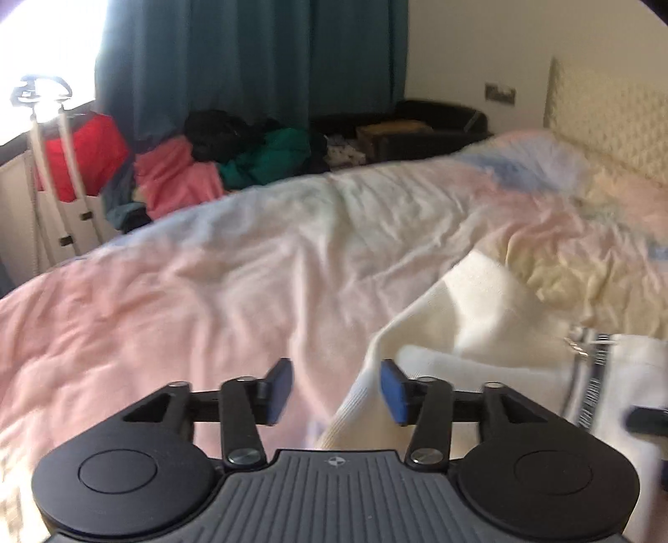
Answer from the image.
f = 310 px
Question: From this vantage point, how far off is the teal curtain seen at (251, 54)?
1: 1.09 meters 2: 0.58 meters
Answer: 1

Question: need distance the teal curtain seen at (251, 54) to the red garment seen at (84, 155)
1: 2.58 meters 2: 1.48 meters 3: 0.85 meters 4: 0.49 meters
Answer: 3

Question: In this photo, does point (233, 109) lie less than 0.6 meters from the point the shot was taken from?
1: Yes 2: No
Answer: 2

Question: Pick the farther one: the red garment seen at (84, 155) or the pastel bed cover seen at (208, 271).
1: the pastel bed cover 2: the red garment
Answer: 2

Question: Which has the lower depth value, point (558, 256) or point (422, 291)?
1: point (558, 256) 2: point (422, 291)
Answer: 2

Question: Please estimate how far the pastel bed cover seen at (208, 271) lies from point (299, 394).
1: 0.18 meters 2: 0.27 meters 3: 0.42 meters 4: 0.65 meters
Answer: 1

Question: Which is closer to where the photo was taken from, point (203, 110) or point (299, 394)?
1: point (299, 394) 2: point (203, 110)
Answer: 1

